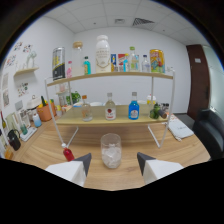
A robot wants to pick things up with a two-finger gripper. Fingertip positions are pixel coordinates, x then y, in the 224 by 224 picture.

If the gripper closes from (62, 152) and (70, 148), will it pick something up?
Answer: Yes

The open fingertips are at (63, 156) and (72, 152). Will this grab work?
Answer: No

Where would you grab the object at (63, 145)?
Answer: [[64, 154], [67, 146]]

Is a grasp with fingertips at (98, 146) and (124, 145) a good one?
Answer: Yes

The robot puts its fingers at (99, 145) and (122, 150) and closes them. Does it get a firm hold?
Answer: Yes

